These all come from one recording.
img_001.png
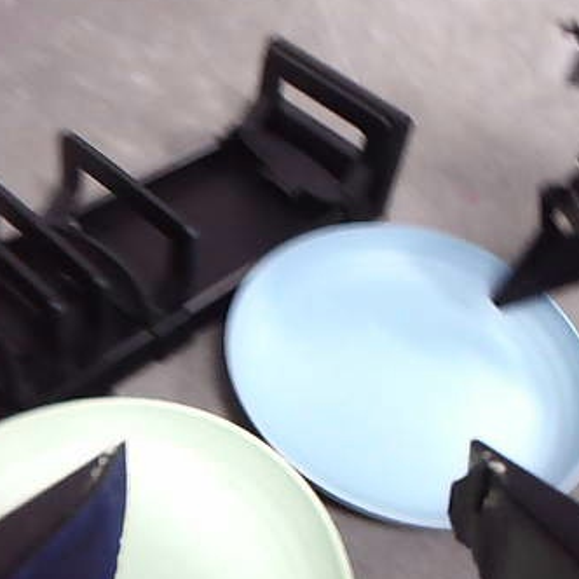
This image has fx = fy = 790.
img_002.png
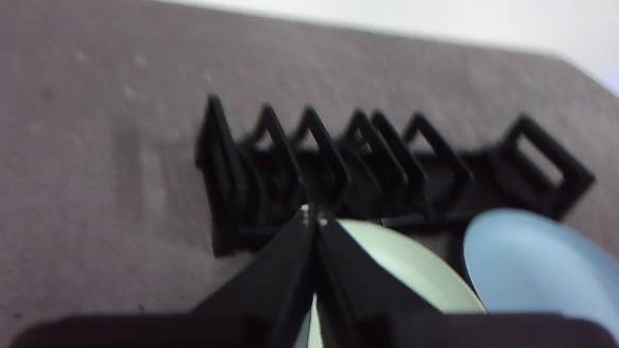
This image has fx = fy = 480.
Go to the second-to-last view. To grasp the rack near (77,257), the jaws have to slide left.
